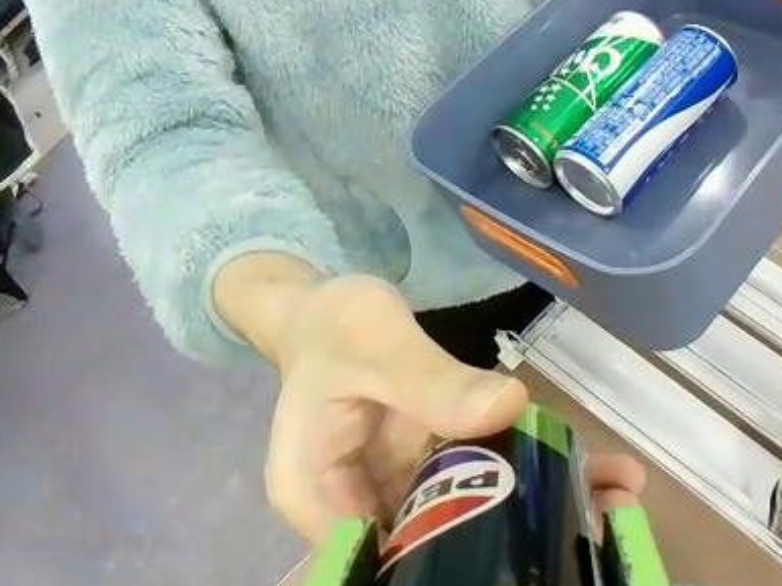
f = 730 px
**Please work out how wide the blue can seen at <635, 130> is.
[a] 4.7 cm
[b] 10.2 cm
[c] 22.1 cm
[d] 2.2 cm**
[a]

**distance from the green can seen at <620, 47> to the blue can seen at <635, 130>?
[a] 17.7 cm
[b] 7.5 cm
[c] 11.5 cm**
[b]

